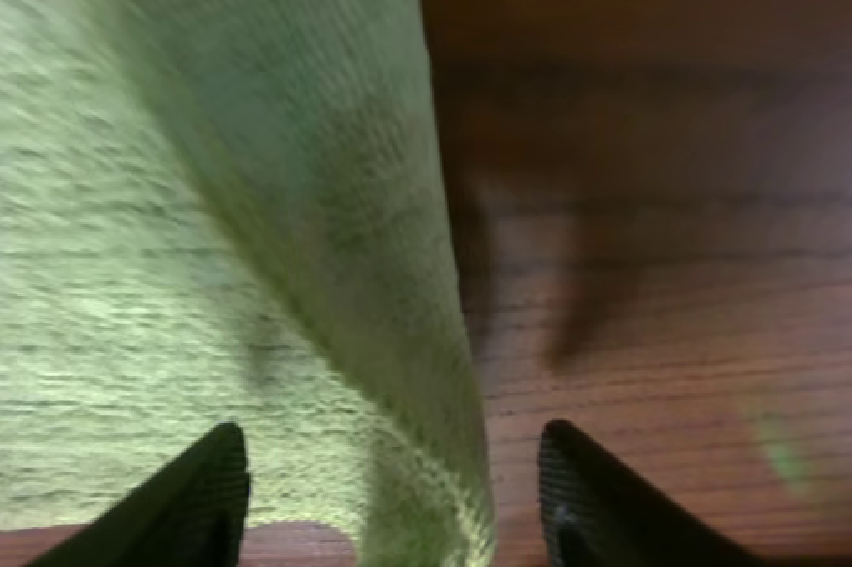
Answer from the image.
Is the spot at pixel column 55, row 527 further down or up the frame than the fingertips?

down

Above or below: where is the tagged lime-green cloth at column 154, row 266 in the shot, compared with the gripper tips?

above

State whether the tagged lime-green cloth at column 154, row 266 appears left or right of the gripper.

left

